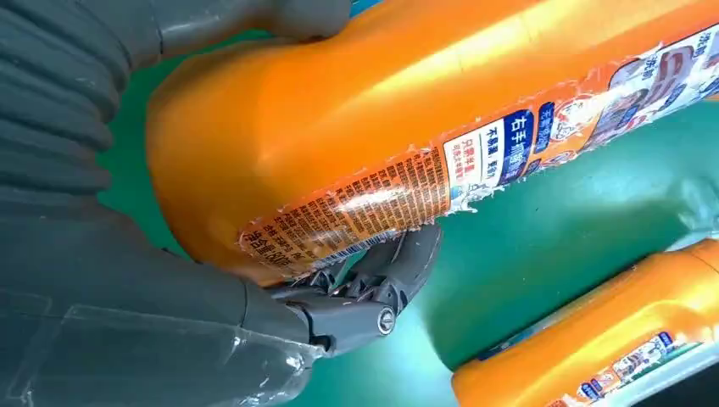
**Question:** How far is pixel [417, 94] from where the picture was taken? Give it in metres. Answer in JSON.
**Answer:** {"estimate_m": 0.093}

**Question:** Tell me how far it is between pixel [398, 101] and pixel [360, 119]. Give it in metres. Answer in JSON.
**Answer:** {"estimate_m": 0.011}

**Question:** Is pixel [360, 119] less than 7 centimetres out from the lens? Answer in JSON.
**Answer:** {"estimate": false}

